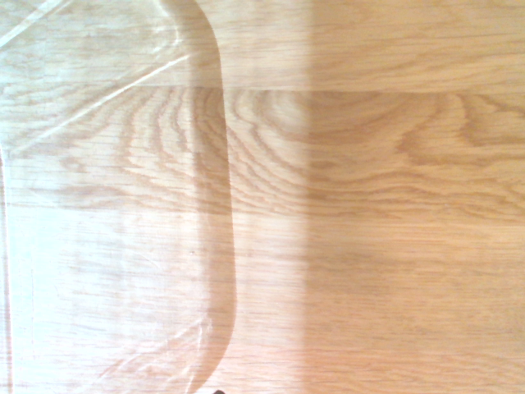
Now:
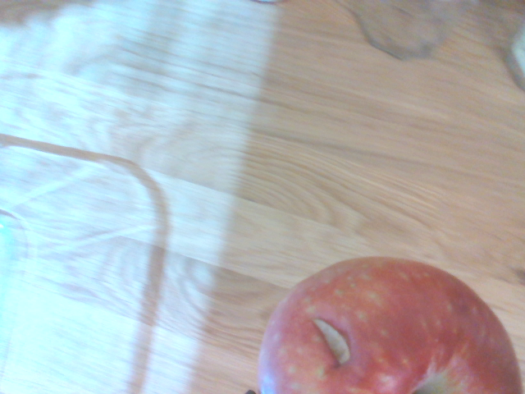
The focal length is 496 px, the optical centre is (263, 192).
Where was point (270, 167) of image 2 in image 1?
out of view
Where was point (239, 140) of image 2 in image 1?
out of view
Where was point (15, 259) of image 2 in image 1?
out of view
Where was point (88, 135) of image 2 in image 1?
out of view
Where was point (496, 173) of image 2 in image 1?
out of view
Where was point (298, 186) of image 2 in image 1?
out of view
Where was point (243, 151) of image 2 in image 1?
out of view
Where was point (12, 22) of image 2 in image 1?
out of view
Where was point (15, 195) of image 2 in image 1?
out of view
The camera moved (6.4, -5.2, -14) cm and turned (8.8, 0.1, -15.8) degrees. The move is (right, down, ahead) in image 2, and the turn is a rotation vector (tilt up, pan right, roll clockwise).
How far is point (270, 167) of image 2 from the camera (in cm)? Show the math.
Same point in image 1: out of view, so can't triangulate
Depth by eye ≈ 35.0 cm
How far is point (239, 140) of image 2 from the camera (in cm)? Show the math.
Same point in image 1: out of view, so can't triangulate
Depth by eye ≈ 35.3 cm
